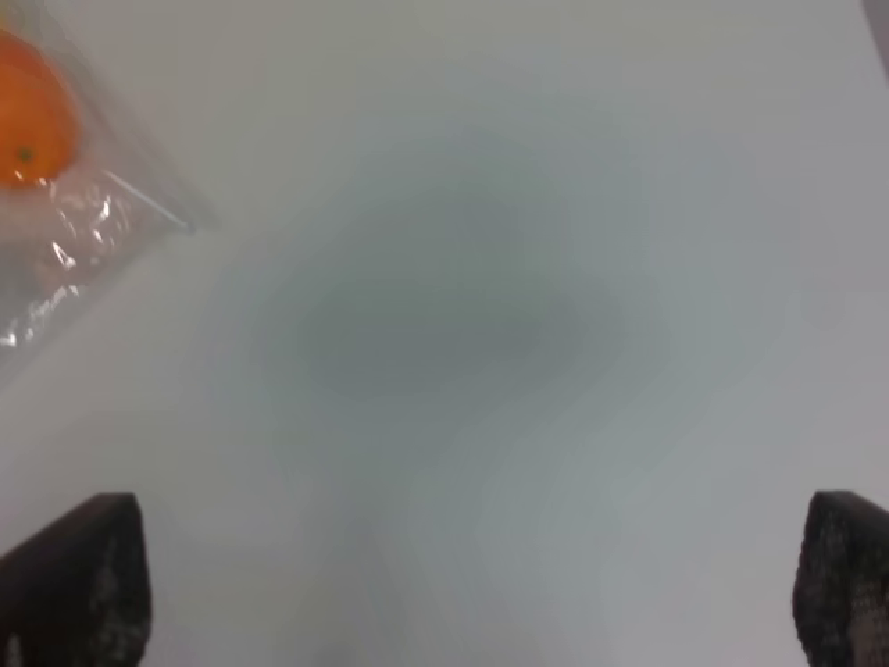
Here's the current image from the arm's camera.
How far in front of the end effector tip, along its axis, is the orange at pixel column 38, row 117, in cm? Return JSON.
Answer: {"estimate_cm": 38.2}
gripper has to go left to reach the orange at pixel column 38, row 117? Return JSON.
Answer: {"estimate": true}
